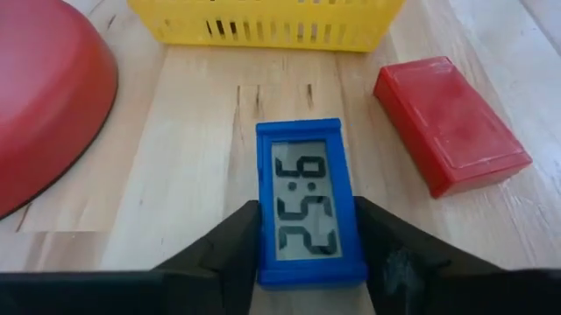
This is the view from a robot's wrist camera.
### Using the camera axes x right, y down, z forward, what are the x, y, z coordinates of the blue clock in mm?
9, 14, 100

